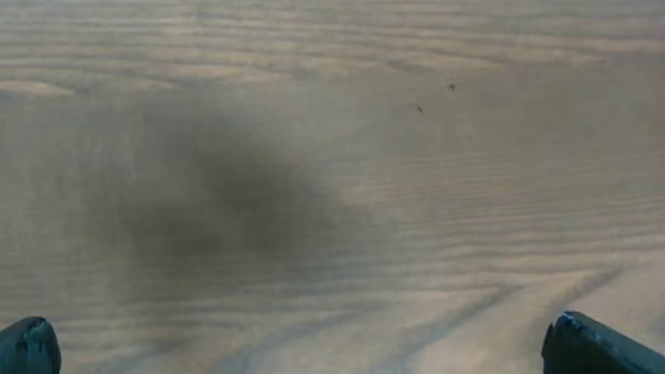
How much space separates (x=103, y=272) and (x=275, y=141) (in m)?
0.145

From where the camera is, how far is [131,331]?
304 millimetres

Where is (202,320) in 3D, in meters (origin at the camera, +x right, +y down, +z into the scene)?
(-0.079, 0.080, 0.314)

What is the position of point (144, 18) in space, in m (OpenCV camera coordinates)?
(-0.151, -0.135, 0.400)

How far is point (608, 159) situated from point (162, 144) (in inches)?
13.50

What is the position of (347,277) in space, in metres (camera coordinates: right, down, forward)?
(0.009, 0.058, 0.342)

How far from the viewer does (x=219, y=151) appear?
1.192 ft

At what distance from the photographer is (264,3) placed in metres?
0.427

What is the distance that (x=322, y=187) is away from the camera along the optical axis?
365 mm

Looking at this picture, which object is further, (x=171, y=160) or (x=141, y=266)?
(x=171, y=160)

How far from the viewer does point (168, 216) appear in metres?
0.337

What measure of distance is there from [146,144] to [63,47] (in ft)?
0.354

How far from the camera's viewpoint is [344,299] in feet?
1.101

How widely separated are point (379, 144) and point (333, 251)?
91 millimetres

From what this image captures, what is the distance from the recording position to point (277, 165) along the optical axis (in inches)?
14.43

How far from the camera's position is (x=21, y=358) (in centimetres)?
8.3

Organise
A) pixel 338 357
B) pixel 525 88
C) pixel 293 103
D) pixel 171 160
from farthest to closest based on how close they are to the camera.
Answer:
pixel 525 88, pixel 293 103, pixel 171 160, pixel 338 357

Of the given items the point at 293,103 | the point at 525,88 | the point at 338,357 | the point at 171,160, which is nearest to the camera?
the point at 338,357

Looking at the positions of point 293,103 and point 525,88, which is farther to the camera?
point 525,88

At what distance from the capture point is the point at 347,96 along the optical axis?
401mm

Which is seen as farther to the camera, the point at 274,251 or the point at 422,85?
the point at 422,85

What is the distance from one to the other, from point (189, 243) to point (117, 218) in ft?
0.164

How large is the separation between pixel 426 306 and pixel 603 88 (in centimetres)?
25.9
